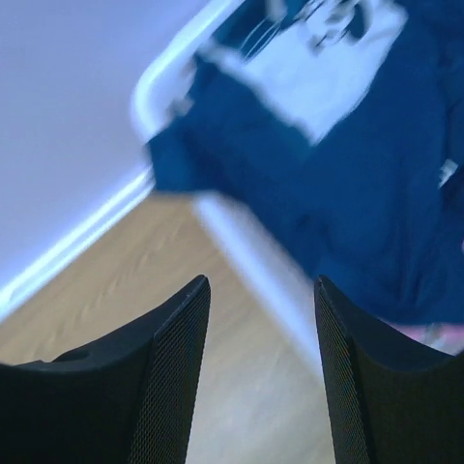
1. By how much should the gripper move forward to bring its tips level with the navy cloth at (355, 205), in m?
0.116 m
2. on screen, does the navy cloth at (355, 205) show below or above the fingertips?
above
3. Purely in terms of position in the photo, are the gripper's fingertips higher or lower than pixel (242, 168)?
lower
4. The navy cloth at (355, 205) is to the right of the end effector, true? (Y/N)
Y
